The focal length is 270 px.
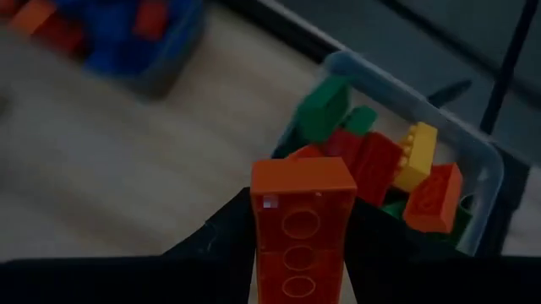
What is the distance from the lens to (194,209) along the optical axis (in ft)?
0.898

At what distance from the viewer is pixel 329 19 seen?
1.281 meters

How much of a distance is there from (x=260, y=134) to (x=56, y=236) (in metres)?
0.214

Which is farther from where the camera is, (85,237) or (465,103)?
(465,103)

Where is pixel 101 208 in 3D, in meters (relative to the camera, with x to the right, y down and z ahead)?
(-0.163, 0.051, 0.257)

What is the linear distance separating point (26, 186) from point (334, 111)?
28.4 cm

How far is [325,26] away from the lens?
127.1cm

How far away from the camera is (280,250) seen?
0.092 meters

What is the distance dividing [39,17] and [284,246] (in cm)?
29.4

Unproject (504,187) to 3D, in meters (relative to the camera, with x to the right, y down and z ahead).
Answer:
(0.271, 0.039, 0.319)

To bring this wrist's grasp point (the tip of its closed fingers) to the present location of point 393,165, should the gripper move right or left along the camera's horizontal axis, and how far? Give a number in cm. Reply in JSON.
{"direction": "right", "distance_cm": 9.7}

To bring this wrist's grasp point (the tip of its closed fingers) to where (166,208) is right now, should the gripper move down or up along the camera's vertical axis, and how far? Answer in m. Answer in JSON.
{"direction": "down", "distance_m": 0.035}

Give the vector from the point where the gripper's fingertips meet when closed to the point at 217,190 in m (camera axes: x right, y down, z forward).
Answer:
(-0.068, 0.019, 0.172)

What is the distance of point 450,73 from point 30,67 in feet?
5.288

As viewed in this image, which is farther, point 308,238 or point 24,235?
point 24,235

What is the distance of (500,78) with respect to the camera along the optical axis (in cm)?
143.6

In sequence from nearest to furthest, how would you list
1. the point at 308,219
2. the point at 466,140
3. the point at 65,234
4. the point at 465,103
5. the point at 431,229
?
the point at 308,219
the point at 431,229
the point at 65,234
the point at 466,140
the point at 465,103

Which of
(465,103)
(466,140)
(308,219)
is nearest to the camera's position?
(308,219)

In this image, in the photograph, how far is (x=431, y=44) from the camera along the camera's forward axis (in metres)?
1.376

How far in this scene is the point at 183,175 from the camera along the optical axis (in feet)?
0.909

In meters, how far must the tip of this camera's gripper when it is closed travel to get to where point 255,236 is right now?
0.025

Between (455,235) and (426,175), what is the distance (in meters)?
0.065

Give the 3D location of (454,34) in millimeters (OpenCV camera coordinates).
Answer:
(946, -627, 1419)

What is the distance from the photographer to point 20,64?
263 mm

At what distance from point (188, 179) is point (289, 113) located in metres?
0.130

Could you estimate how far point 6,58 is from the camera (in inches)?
10.30

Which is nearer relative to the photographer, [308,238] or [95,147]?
[308,238]
